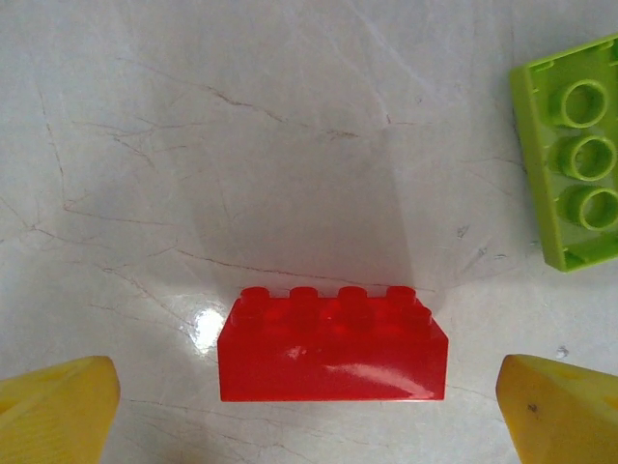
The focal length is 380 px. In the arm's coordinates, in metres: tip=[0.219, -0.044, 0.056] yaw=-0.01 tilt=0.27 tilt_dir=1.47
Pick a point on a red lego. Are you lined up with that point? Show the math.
Red lego: at (333, 342)
Where the gripper would land: (305, 357)
Gap right in the image: about 0.008 m
Gap up in the image: about 0.004 m
Image right, in the arm's axes = (cos(yaw), sin(yaw)) = (cos(-0.01), sin(-0.01)) = (1.000, -0.010)
Image up, in the arm's axes = (-sin(yaw), cos(yaw)) = (0.010, 1.000)
Move = gap right * image right + gap up * image up = 0.008 * (1.000, -0.010) + 0.004 * (0.010, 1.000) = (0.008, 0.004) m
Target = tip + move = (0.219, -0.044) + (0.008, 0.004) = (0.227, -0.040) m
Distance to move = sqrt(0.008^2 + 0.004^2) = 0.009 m
Lined up (within 0.02 m)? 0.009 < 0.02, so yes
